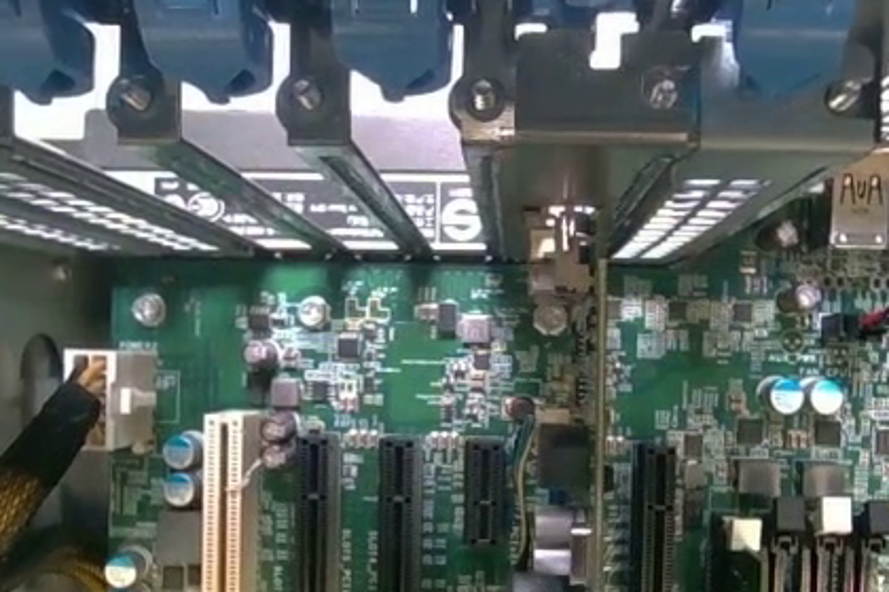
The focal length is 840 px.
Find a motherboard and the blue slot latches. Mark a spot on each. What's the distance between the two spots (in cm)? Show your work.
Motherboard: at (418, 343), depth ~ 20.8 cm
Blue slot latches: at (396, 5), depth ~ 8.2 cm
Gap in the image plane ~ 3.0 cm
Depth gap = 20.8 - 8.2 = 12.6 cm
Straight-line distance = sqrt(gap in the image plane**2 + depth gap**2) = sqrt(3.0**2 + 12.6**2) = 13.0 cm
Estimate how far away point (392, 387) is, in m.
0.208
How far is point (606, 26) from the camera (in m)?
0.094
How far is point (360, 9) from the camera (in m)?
0.082
